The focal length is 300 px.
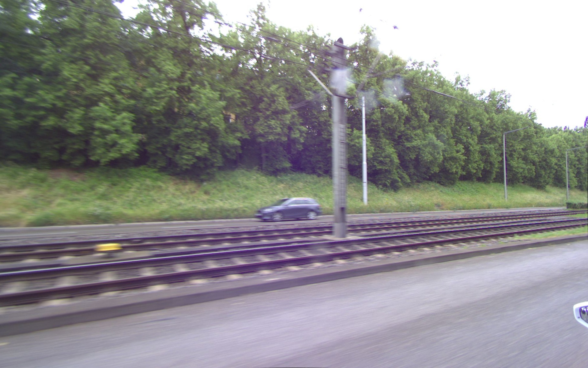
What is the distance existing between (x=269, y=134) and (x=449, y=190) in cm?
2793

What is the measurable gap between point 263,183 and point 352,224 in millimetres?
12419

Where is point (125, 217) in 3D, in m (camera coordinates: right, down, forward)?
(-9.45, 1.67, 16.64)

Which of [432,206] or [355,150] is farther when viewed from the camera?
[432,206]

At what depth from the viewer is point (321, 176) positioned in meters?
31.2

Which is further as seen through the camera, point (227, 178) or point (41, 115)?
point (227, 178)

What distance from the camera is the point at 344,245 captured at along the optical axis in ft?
30.4

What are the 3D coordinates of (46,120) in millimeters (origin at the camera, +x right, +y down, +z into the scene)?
(-14438, -3679, 17440)

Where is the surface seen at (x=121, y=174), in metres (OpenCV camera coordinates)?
(-11.83, -0.73, 20.39)

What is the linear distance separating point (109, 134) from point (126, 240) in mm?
11547

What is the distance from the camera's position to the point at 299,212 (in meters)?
19.6

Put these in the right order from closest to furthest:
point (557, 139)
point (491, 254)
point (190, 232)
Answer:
point (491, 254) < point (190, 232) < point (557, 139)

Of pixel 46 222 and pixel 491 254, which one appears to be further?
pixel 46 222

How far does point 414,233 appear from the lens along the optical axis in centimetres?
1123

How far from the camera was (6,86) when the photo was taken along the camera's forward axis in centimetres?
1628

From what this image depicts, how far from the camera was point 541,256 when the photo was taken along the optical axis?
23.7ft

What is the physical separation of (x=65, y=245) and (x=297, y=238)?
658 cm

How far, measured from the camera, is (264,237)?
1025 centimetres

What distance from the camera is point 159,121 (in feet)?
68.6

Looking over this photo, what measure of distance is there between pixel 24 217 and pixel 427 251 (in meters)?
17.5

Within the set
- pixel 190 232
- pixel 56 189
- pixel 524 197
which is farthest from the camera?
pixel 524 197

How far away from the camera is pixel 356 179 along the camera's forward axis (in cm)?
3359

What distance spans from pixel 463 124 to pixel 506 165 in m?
14.1
